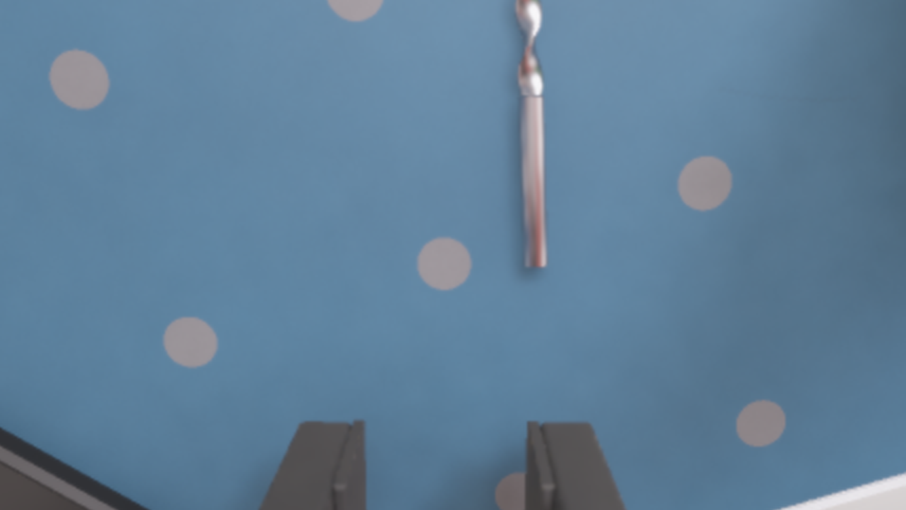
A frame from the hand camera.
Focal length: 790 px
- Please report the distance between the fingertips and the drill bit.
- 0.069 metres.
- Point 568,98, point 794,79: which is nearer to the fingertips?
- Point 568,98.
